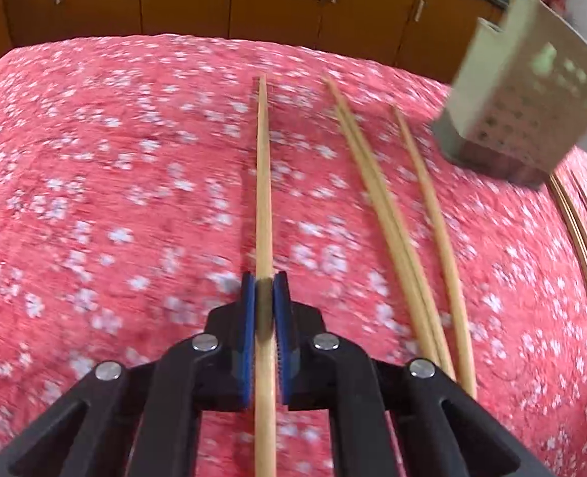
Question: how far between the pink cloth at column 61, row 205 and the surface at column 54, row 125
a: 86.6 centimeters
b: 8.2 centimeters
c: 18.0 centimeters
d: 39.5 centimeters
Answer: b

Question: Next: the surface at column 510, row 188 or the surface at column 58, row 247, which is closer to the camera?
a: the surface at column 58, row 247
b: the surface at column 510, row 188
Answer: a

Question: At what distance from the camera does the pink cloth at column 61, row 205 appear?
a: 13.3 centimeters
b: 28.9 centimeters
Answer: a

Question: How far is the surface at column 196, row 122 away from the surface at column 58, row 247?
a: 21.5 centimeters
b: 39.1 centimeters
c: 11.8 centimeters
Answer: c

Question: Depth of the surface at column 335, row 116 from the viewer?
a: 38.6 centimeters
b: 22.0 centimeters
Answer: b

